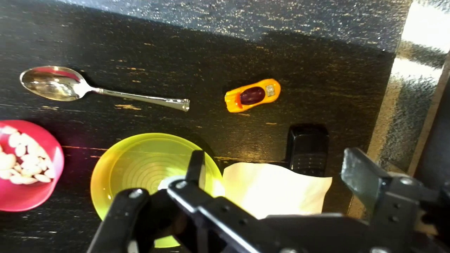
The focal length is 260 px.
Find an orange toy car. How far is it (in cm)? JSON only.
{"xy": [255, 94], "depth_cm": 32.8}
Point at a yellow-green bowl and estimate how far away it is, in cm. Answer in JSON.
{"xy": [147, 158], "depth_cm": 36.6}
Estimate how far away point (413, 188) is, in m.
0.11
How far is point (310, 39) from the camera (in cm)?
33.2
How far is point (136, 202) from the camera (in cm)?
10.2
